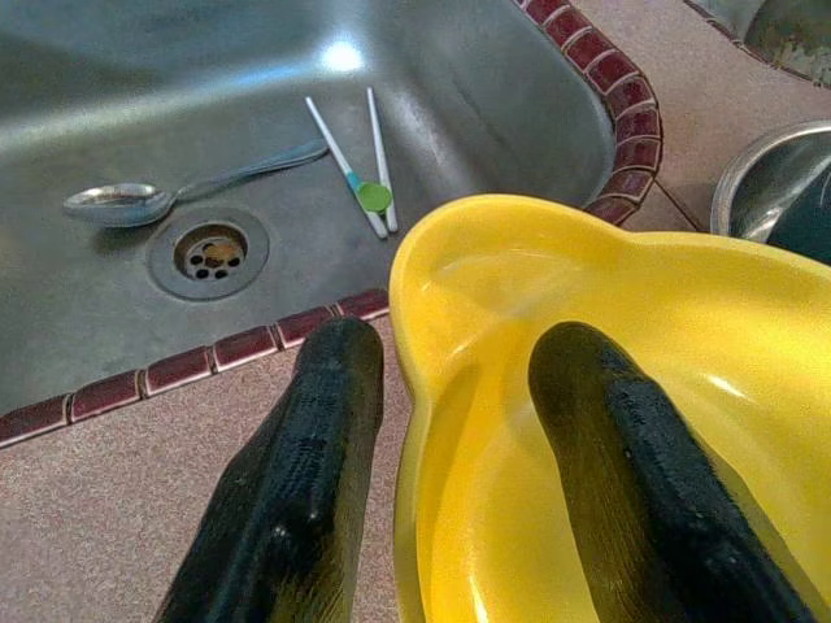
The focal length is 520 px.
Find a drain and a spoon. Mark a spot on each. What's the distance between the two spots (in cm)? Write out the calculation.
Drain: at (209, 252), depth ≈ 36.9 cm
Spoon: at (125, 204), depth ≈ 36.0 cm
Offset in the image plane ≈ 6.4 cm
Depth offset = 36.9 − 36.0 = 0.9 cm
Straight-line distance = √(offset in the image plane² + depth offset²) = √(6.4² + 0.9²) = 6.5 cm
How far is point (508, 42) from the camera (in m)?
0.30
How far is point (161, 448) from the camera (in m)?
0.14
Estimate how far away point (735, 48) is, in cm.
25.8
